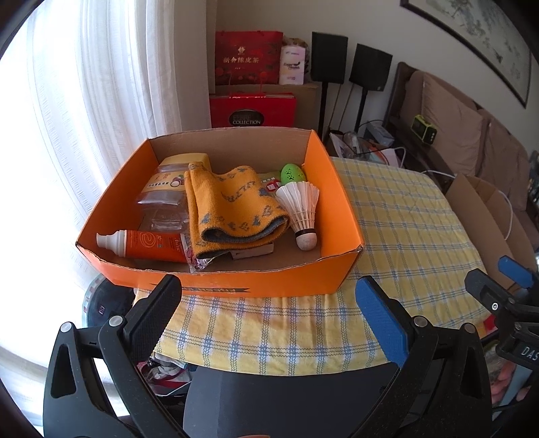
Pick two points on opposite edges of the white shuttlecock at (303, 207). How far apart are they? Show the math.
Real size ≈ 7.8 cm
Endpoints: (292, 182), (317, 238)
Size in pixels = √((317 - 292)² + (238 - 182)²) = 61 px
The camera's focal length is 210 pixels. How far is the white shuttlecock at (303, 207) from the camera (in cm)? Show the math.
Distance from the camera = focal length × real size / size in pixels = 210 × 7.8 / 61 = 26.9 cm
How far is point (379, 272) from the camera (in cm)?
24.7
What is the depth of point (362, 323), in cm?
19.8
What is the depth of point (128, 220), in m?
0.259
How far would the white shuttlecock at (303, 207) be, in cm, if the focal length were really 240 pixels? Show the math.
Distance from the camera = focal length × real size / size in pixels = 240 × 7.8 / 61 = 30.7 cm
